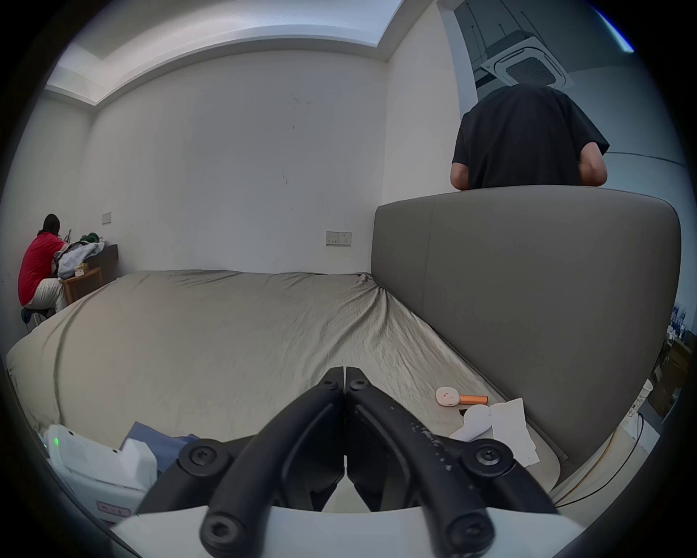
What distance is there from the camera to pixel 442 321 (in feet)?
2.110

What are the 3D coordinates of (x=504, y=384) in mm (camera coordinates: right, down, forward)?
(377, 253, 362)

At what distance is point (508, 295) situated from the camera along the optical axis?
14.98 inches

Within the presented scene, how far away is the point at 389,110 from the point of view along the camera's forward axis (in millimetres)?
1158

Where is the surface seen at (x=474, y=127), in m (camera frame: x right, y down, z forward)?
(0.382, -0.462, 0.437)

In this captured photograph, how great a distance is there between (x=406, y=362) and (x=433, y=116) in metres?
1.029

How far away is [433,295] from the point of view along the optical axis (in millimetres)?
704

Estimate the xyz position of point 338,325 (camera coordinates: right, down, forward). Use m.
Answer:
(-0.038, 0.166, 0.740)

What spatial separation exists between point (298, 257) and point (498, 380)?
131.5cm

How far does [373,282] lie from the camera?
1.333 m

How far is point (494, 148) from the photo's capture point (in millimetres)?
389

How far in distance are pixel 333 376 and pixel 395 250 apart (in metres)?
0.984

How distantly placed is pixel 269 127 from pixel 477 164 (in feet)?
4.373

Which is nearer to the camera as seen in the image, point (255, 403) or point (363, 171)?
point (255, 403)

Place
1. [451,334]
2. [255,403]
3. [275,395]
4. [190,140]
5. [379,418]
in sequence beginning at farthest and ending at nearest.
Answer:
[190,140] > [451,334] > [275,395] > [255,403] > [379,418]

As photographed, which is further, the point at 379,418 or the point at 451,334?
the point at 451,334

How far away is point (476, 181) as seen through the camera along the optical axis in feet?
1.667

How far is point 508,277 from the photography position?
0.382m

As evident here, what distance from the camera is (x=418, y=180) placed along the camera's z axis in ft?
2.979

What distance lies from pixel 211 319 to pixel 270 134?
1.237m

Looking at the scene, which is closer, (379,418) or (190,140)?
(379,418)

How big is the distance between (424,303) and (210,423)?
76.2cm

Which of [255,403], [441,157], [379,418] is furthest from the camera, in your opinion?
[441,157]
